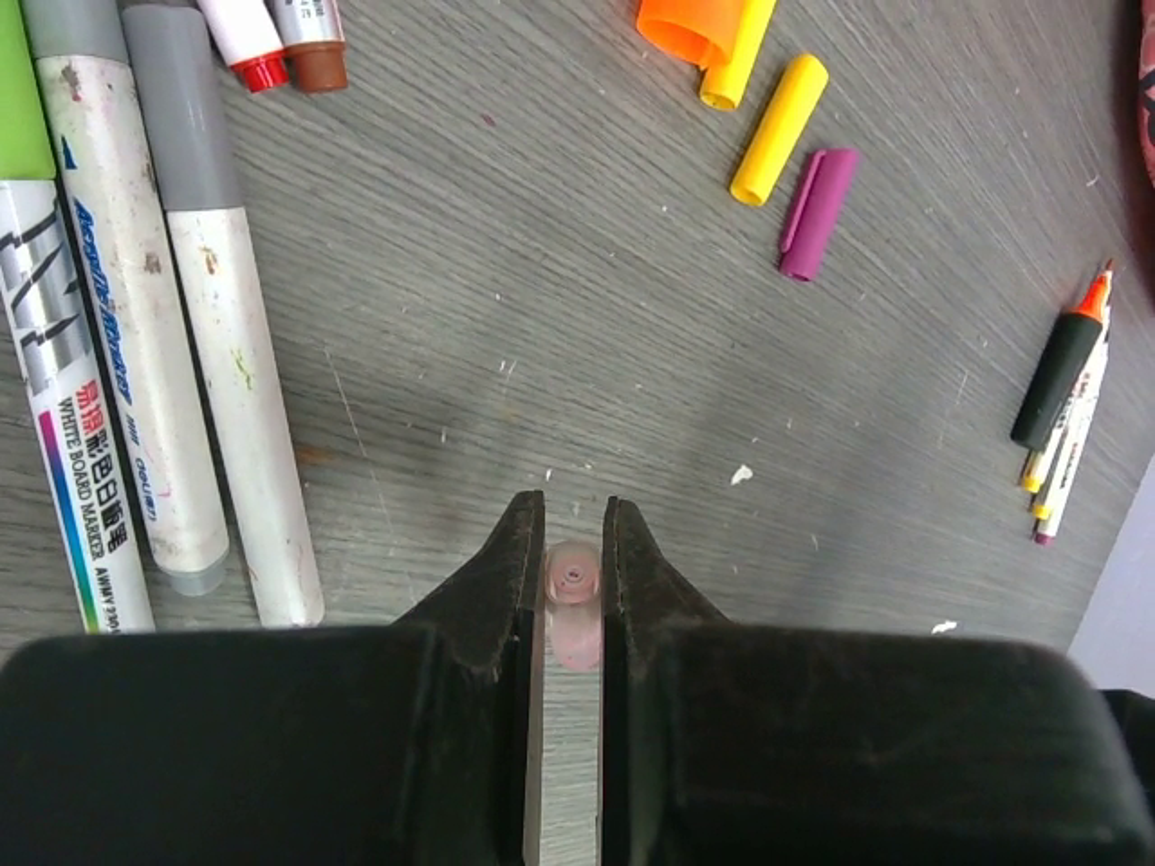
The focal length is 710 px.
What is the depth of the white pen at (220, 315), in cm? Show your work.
Real span ≈ 1.2 cm
Edge pixels: (191, 322), (261, 307)
Span in pixels = √((261 − 191)² + (322 − 307)²) = 72 px
Depth = focal length × real span / span in pixels = 710 × 1.2 / 72 = 11.8 cm
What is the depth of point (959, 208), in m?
0.28
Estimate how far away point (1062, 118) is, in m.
0.32
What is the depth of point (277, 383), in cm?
13.8
